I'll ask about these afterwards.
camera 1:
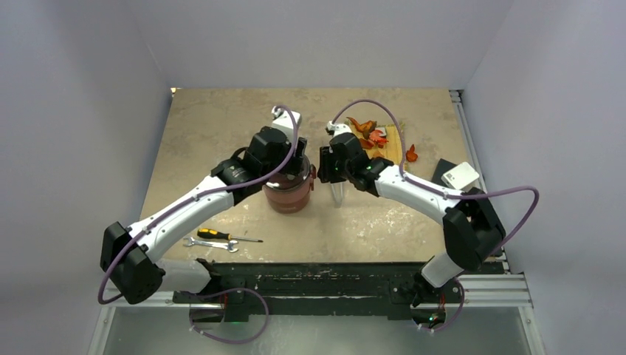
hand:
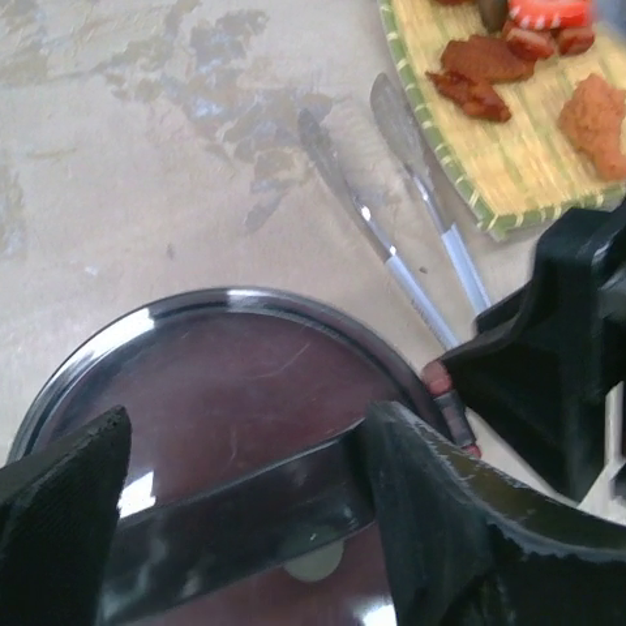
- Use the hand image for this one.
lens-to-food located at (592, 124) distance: 14.3 inches
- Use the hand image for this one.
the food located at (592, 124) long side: 2.6 inches
